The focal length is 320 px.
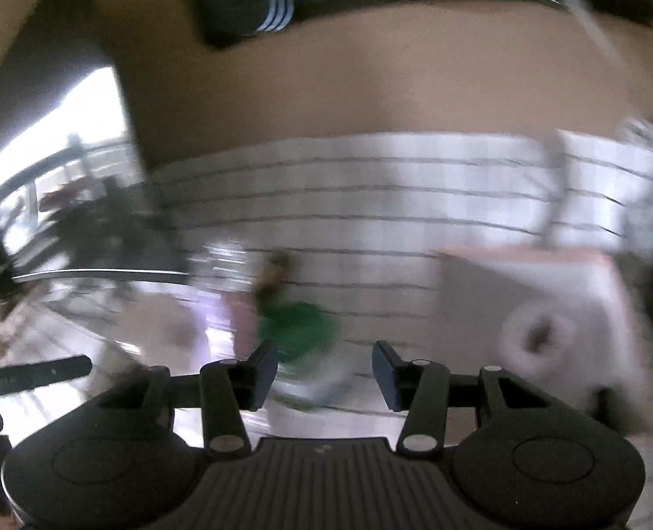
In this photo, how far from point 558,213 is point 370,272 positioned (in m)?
0.21

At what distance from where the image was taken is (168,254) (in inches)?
12.65

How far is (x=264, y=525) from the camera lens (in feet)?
0.12

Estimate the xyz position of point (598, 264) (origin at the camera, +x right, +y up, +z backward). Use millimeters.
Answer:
(299, 3, -268)

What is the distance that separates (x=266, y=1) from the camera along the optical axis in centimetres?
23.4

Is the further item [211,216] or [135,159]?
[211,216]

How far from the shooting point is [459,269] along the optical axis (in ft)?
1.08

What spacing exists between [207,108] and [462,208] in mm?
313

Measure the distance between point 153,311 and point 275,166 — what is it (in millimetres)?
216

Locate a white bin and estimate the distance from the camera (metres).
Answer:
(473,318), 0.325 metres

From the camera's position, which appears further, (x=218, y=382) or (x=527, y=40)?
(x=527, y=40)

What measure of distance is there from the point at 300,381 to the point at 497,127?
29.0 centimetres

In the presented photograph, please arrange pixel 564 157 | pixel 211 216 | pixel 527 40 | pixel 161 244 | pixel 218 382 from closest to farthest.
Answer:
pixel 218 382 < pixel 527 40 < pixel 564 157 < pixel 161 244 < pixel 211 216

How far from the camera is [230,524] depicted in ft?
0.12

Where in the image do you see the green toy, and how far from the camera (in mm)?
(297, 330), 262 mm

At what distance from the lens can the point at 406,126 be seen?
0.978 ft

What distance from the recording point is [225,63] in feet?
0.99

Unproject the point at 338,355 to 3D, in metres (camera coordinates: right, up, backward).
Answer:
(0.010, -0.076, -0.270)

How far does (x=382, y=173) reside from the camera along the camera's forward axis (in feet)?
1.08
